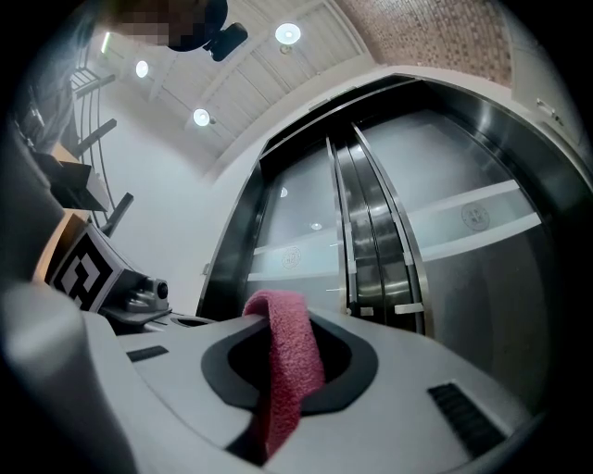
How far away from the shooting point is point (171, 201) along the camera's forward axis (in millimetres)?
3006

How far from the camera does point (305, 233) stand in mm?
796

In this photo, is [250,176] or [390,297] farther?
[250,176]

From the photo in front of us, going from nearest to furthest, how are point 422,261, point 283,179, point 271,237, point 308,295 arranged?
1. point 422,261
2. point 308,295
3. point 271,237
4. point 283,179

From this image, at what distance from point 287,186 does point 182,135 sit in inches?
213.95

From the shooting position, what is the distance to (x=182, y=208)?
10.609 feet

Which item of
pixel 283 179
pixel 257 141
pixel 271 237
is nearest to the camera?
pixel 271 237

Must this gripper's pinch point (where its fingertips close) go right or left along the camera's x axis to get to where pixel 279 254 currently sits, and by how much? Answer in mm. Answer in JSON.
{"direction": "left", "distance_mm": 92}

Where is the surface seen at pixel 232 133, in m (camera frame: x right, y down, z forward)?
(-2.106, -3.418, 3.785)

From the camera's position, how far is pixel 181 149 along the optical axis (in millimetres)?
3383

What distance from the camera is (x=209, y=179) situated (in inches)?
161.61

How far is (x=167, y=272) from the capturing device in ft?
8.32

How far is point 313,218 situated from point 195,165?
5063 mm

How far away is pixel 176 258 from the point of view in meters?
2.79

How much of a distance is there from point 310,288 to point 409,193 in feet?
2.09

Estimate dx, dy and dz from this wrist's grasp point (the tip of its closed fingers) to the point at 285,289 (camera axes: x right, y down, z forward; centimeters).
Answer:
(-4.3, 21.9, 58.3)

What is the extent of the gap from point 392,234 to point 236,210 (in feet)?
3.52

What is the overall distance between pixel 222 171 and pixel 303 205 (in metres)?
4.41

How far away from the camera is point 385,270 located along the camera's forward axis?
443 mm

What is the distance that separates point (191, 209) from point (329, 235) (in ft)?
13.93

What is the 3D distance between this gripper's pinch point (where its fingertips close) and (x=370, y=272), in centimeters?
47.4

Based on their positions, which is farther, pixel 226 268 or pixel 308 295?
pixel 226 268

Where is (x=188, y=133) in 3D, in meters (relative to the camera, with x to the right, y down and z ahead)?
(-3.855, -3.709, 3.600)

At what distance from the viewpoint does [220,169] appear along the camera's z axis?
4.40 metres

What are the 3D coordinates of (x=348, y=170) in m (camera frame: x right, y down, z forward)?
(0.336, -0.415, 0.802)

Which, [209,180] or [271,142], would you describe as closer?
[271,142]

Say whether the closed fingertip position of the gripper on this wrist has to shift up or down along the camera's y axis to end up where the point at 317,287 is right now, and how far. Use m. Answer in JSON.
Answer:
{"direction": "down", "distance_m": 0.172}
